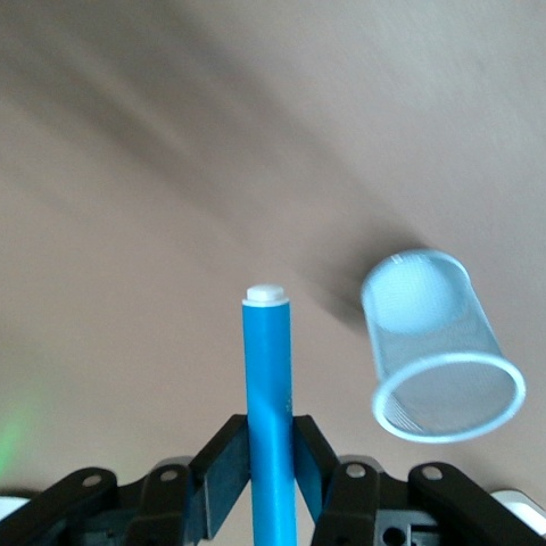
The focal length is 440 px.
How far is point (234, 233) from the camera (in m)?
0.297
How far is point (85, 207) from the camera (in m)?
0.284
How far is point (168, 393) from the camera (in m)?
0.404
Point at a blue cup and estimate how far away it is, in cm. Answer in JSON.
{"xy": [410, 289], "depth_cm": 29.3}
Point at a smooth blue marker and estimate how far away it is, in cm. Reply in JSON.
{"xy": [266, 306], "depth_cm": 13.7}
